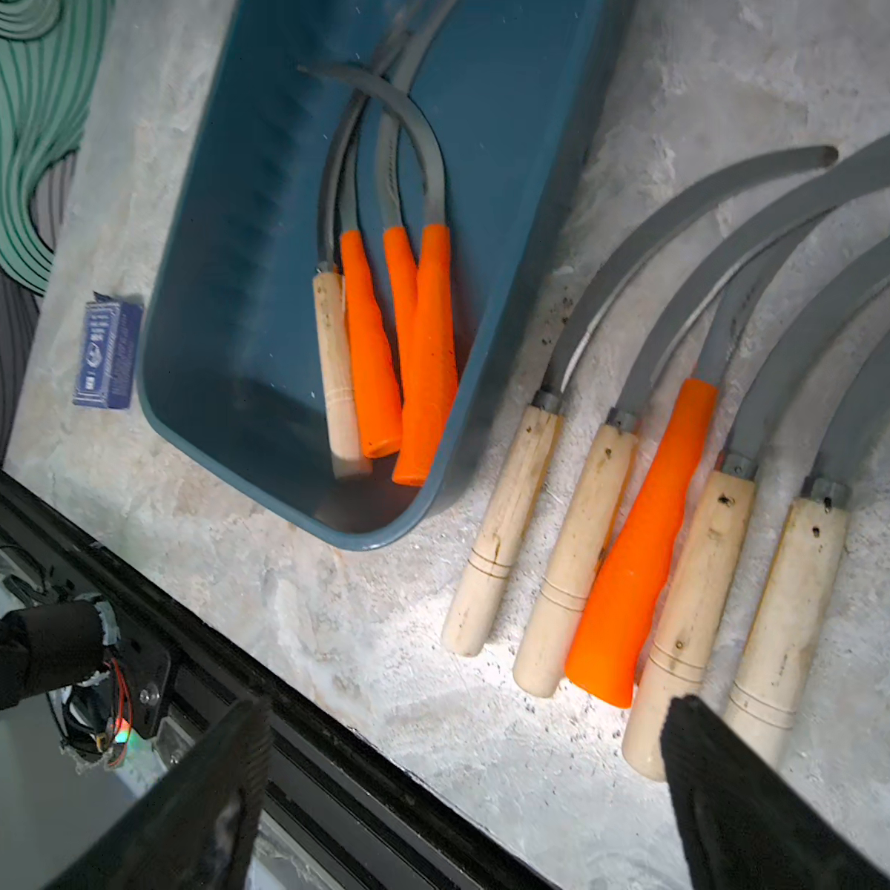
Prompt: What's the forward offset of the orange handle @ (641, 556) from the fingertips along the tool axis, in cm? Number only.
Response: 12.1

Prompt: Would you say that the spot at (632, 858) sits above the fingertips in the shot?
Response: no

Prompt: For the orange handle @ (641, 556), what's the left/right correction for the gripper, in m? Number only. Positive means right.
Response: 0.083

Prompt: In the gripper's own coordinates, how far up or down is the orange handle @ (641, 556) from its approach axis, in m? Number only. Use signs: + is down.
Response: 0.058

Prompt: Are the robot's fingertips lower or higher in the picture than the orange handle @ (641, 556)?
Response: lower

